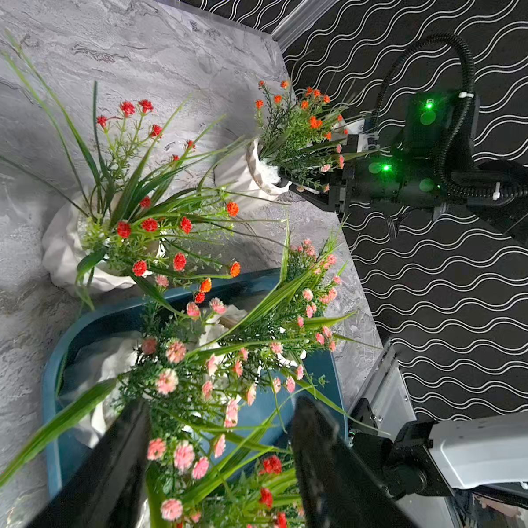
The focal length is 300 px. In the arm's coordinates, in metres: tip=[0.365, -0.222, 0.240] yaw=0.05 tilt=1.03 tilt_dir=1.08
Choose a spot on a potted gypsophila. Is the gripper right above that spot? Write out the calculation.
Potted gypsophila: pixel (122, 232)
Going straight down, the gripper lands at: (100, 396)
Error right in the image ≈ -0.017 m (measured parallel to the ground, though from here the point appears right of the landing spot)
Error up in the image ≈ 0.078 m
Image right, in the arm's axes = (cos(yaw), sin(yaw)) = (cos(0.05), sin(0.05)) = (0.999, 0.050)
Image up, in the arm's axes = (-sin(yaw), cos(yaw)) = (-0.050, 0.999)
Move = error right × image right + error up × image up = -0.017 × (0.999, 0.050) + 0.078 × (-0.050, 0.999) = (-0.021, 0.077) m
New position = tip + move = (0.365, -0.222) + (-0.021, 0.077) = (0.344, -0.145) m
Length of the move = √((-0.021)² + 0.077²) = 0.080 m
Lined up (within 0.02 m)? 0.080 ≥ 0.02, so no
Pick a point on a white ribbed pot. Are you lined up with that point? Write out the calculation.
White ribbed pot: pixel (245, 174)
Going straight down, the gripper lands at: (100, 396)
Error right in the image ≈ 0.185 m
Error up in the image ≈ 0.254 m
Image right, in the arm's axes = (cos(yaw), sin(yaw)) = (cos(0.05), sin(0.05)) = (0.999, 0.050)
Image up, in the arm's axes = (-sin(yaw), cos(yaw)) = (-0.050, 0.999)
Move = error right × image right + error up × image up = 0.185 × (0.999, 0.050) + 0.254 × (-0.050, 0.999) = (0.172, 0.263) m
New position = tip + move = (0.365, -0.222) + (0.172, 0.263) = (0.537, 0.041) m
Length of the move = √(0.172² + 0.263²) = 0.314 m
Lined up (within 0.02 m)? 0.314 ≥ 0.02, so no
